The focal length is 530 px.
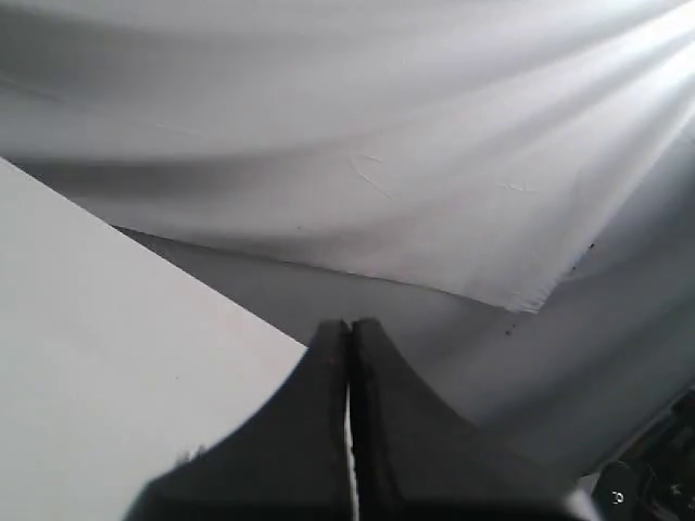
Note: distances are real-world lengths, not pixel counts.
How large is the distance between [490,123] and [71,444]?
810mm

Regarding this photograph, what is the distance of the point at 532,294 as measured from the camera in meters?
1.085

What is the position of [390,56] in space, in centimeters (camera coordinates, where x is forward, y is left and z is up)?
(89.4, -7.5, 29.9)

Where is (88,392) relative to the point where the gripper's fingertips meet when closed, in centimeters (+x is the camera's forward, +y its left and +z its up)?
(32.0, 21.0, -9.5)

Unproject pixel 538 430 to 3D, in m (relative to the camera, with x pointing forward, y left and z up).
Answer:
(1.230, -0.439, -0.442)

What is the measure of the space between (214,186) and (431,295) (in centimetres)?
47.7

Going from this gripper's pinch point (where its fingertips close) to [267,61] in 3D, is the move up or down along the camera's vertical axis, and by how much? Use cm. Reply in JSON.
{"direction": "up", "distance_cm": 31.7}

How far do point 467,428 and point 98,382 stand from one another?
0.452m

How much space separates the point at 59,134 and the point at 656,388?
1319mm

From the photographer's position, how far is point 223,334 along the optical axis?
25.43 inches

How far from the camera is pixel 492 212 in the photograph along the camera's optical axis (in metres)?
1.024

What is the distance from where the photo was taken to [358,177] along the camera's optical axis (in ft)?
3.172

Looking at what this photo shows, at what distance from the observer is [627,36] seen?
93.0 centimetres

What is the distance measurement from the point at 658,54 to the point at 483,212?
0.402 m

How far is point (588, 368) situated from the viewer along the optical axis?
1.191 m

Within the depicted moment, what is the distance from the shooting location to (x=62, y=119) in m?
0.860

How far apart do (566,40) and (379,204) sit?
419 mm

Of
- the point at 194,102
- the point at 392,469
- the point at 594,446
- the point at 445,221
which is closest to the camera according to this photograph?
the point at 392,469

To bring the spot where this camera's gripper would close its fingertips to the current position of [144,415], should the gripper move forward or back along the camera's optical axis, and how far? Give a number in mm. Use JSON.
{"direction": "forward", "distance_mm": 341}

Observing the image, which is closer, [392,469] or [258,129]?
[392,469]

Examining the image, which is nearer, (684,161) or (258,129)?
(258,129)

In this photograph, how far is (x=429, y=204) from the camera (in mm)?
1005

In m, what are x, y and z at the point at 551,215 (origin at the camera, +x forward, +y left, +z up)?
(1.039, -0.398, 0.041)

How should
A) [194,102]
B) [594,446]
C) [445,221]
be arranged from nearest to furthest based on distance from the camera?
[194,102]
[445,221]
[594,446]

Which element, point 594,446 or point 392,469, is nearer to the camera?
point 392,469

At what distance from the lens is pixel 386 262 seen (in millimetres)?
1037

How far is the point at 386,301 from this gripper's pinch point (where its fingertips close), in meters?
0.960
